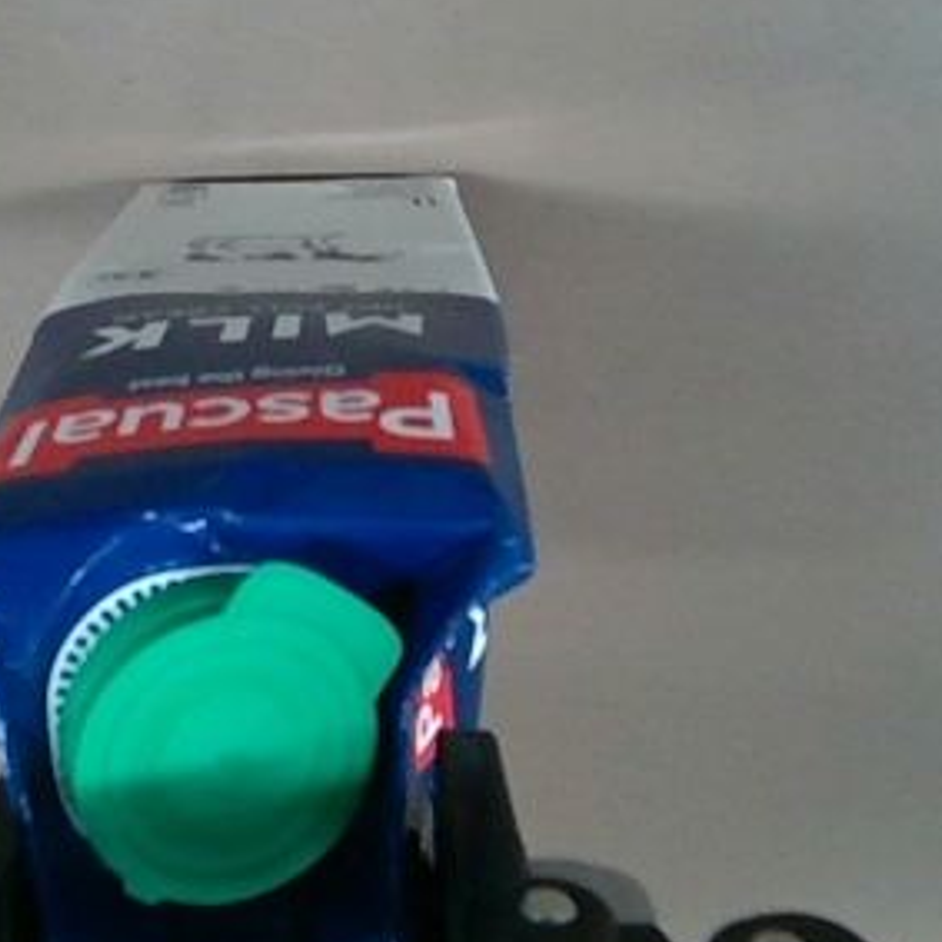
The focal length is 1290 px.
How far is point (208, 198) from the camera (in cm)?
28.1
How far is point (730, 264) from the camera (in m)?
0.324
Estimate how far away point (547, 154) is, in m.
0.316
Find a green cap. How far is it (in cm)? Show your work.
Location: (237, 733)
Edge pixels: (224, 570), (224, 903)
Size in the image = 903 − 570 = 333 px
Physical size ≈ 3.2 cm
Distance from the camera = focal length × physical size / size in the image = 1290 × 3.2 / 333 = 12.4 cm
